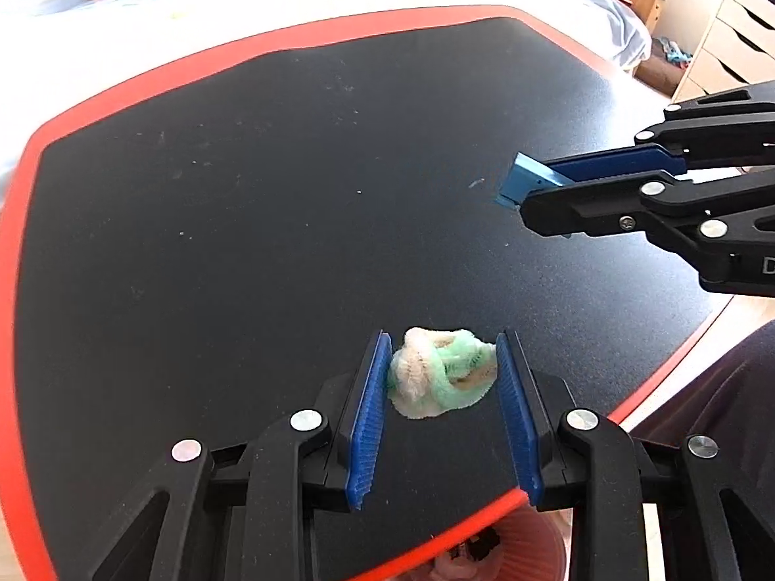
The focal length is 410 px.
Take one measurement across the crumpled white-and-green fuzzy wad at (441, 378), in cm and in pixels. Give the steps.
Actual span ≈ 2.4 cm
Edge pixels: (440, 414), (444, 331)
Span in pixels = sqrt((444 - 440)^2 + (414 - 331)^2) = 83 px
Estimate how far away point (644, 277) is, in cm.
26.0
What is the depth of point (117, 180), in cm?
24.9
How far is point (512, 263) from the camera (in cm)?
25.3
